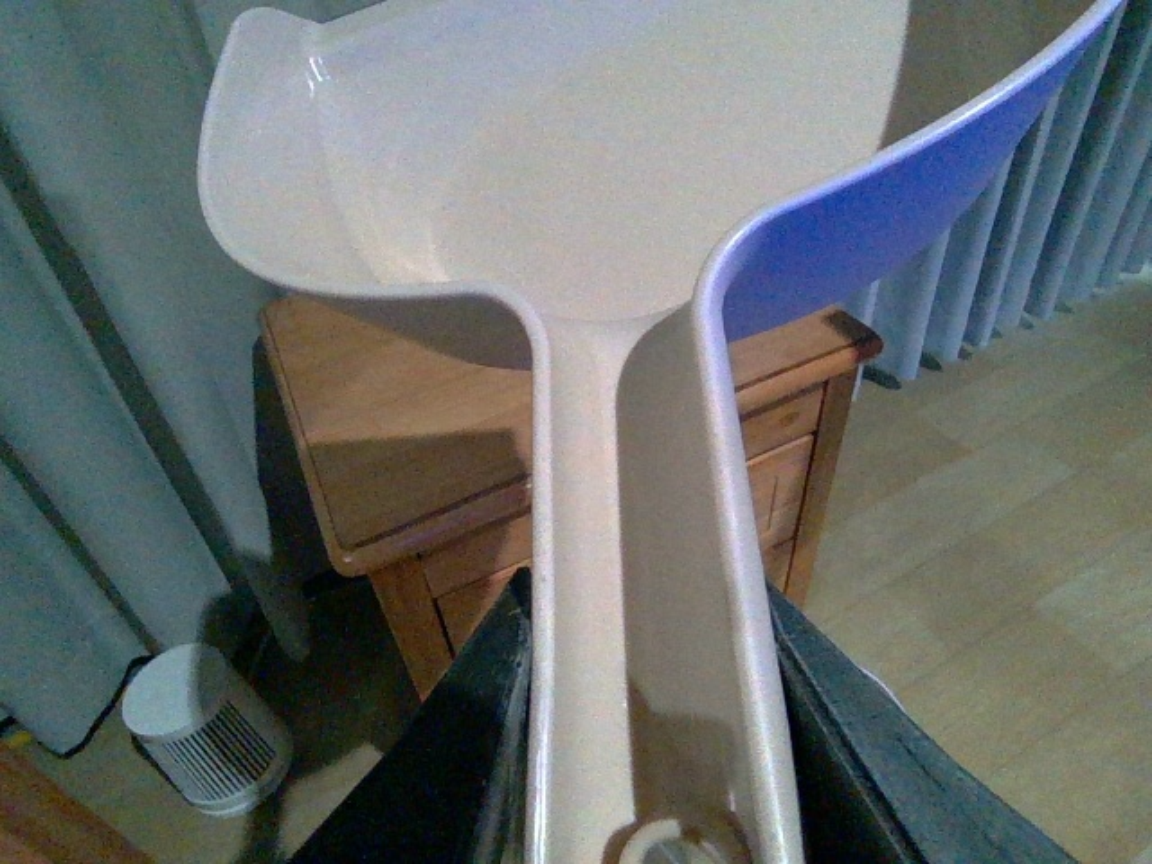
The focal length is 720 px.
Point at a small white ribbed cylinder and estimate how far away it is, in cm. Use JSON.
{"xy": [209, 724], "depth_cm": 74.9}
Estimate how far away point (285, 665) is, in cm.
95.3
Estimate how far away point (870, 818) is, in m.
0.062
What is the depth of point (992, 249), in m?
1.253
